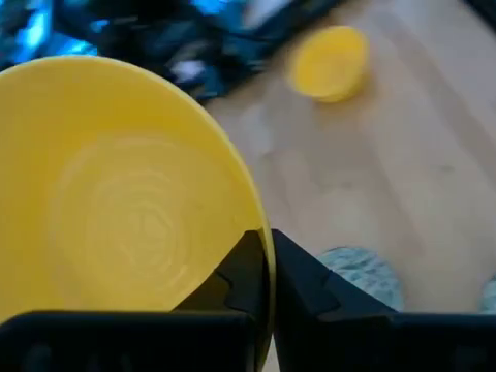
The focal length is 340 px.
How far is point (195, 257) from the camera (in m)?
0.140
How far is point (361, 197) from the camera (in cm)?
46.5
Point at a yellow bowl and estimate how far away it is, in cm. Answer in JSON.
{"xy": [329, 61], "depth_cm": 53.7}
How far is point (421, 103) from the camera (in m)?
0.454
